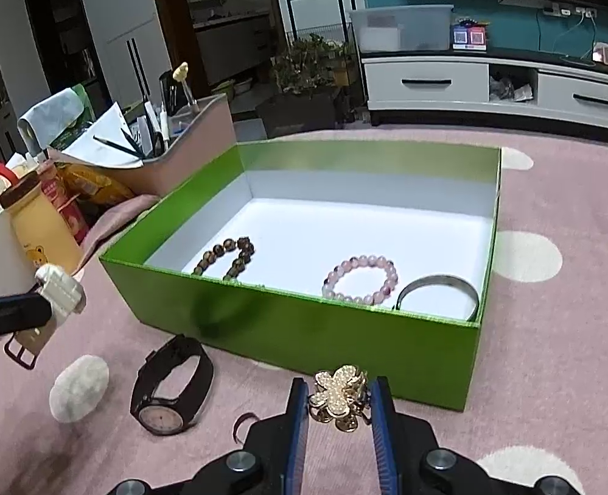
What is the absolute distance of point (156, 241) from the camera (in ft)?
1.062

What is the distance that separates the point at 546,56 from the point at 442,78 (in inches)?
22.62

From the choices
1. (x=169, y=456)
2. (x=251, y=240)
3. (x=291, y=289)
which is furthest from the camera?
(x=251, y=240)

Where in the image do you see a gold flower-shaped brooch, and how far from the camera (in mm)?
(339, 394), 116 mm

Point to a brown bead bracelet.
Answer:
(225, 257)

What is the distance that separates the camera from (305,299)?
0.582 ft

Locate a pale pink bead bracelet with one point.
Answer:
(360, 278)

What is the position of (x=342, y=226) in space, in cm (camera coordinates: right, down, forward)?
(3.6, -2.0, 35.5)

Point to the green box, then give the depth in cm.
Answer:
[286,324], 19.9 cm

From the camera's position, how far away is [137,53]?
7.918ft

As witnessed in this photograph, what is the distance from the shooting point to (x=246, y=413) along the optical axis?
0.212 meters

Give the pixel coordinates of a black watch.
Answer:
(171, 385)

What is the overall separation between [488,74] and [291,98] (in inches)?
38.24

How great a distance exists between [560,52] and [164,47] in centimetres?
252.2

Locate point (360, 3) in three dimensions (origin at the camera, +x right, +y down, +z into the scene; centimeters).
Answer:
(26.8, -135.3, 173.6)

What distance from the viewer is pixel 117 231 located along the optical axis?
0.478 m

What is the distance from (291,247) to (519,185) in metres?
0.256

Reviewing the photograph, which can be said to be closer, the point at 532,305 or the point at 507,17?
the point at 532,305

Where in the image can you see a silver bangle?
[437, 296]

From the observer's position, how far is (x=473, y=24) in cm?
145.5

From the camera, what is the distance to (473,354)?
15.0cm

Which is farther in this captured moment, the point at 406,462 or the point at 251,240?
the point at 251,240

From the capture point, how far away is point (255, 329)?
8.62 inches
